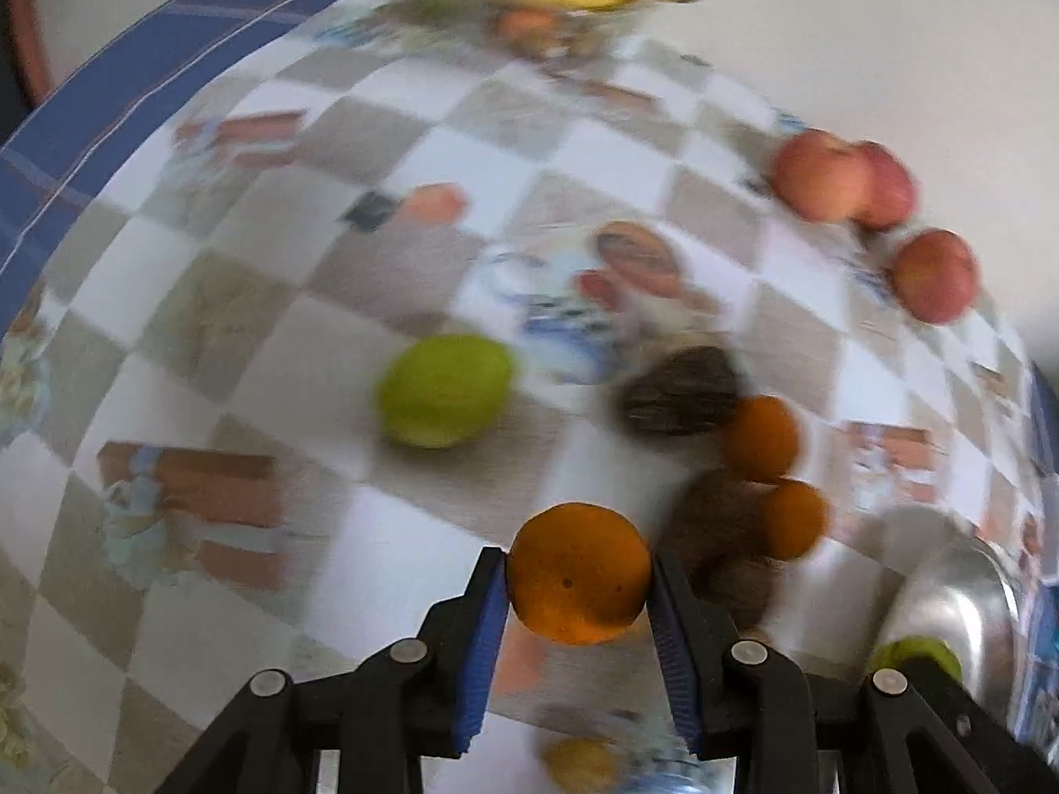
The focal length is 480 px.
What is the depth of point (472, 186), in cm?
21.2
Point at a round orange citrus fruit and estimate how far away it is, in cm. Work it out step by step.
Pixel: (576, 573)
Opposite edges: (507, 574), (650, 574)
Apparent span = 650 - 507 = 143 px
Actual span ≈ 3.4 cm
Depth = focal length × actual span / apparent span = 480 × 3.4 / 143 = 11.4 cm
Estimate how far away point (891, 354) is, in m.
0.269
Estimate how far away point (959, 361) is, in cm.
31.6
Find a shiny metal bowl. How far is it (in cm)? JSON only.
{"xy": [954, 588], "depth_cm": 23.8}
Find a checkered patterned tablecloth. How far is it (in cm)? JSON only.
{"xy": [172, 322], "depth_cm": 15.3}
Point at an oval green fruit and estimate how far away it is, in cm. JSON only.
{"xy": [442, 389], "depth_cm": 14.9}
